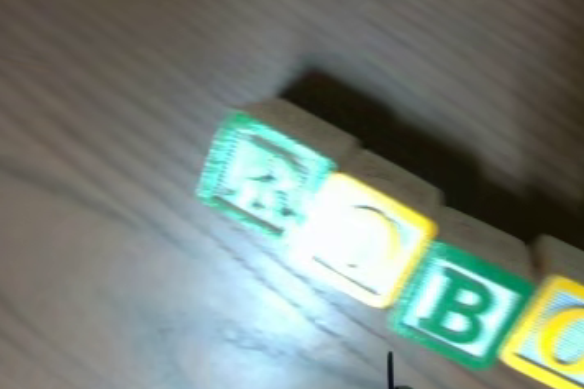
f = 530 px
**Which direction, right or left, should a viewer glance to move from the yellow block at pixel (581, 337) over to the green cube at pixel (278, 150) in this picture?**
left

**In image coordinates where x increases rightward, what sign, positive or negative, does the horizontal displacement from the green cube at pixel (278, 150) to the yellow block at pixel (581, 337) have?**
positive

